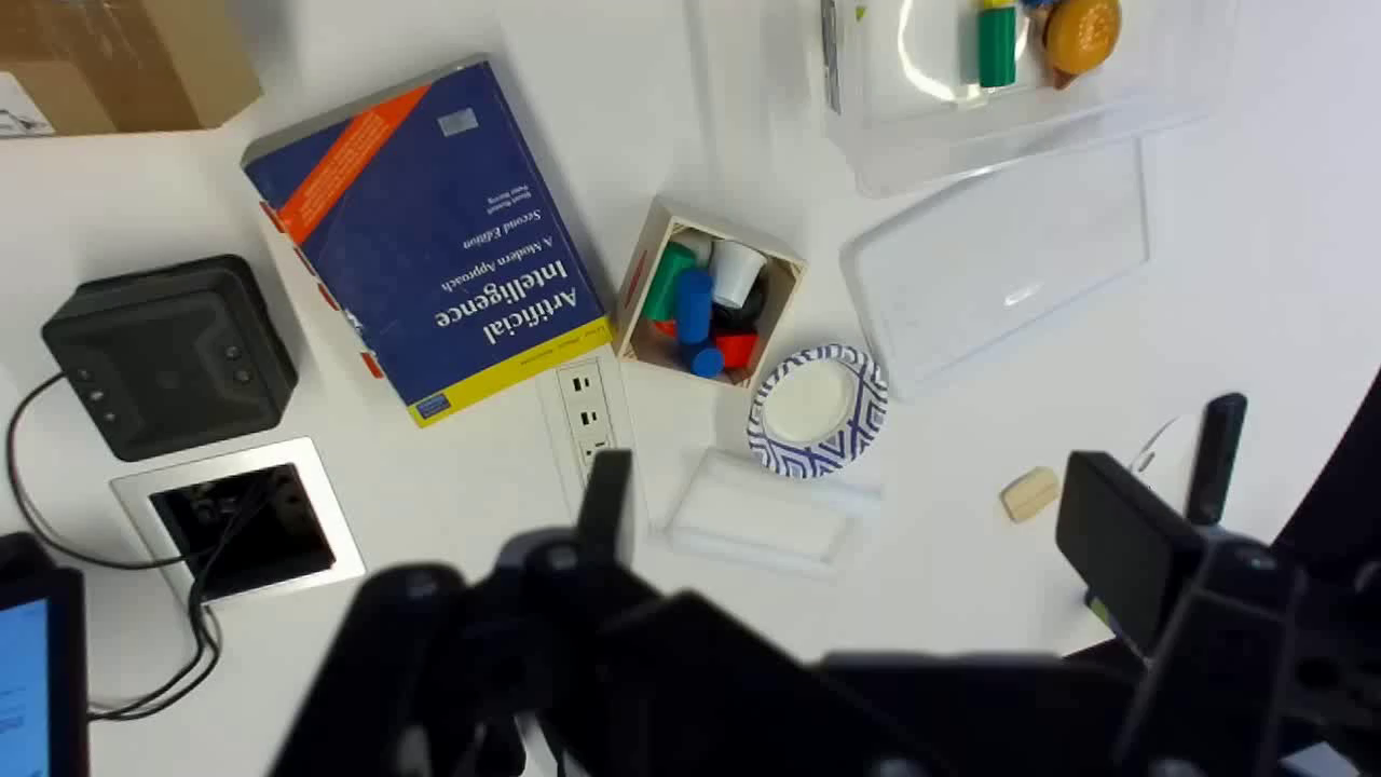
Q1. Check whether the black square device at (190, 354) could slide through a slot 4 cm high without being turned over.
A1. no

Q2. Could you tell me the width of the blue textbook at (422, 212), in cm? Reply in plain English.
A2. That'd be about 18.5 cm.

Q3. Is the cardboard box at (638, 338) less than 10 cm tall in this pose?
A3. yes

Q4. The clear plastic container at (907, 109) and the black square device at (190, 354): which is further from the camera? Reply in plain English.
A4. The clear plastic container is the more distant one.

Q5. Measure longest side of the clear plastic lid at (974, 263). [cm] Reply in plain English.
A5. I make the clear plastic lid at (974, 263) about 32.6 cm.

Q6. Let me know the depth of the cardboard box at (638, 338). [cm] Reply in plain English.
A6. It's about 68.9 cm away.

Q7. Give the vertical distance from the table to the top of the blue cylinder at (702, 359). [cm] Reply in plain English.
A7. It reaches 6.5 cm.

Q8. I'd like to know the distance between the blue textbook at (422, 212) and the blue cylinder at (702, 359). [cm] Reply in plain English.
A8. Best guess: 25.6 cm.

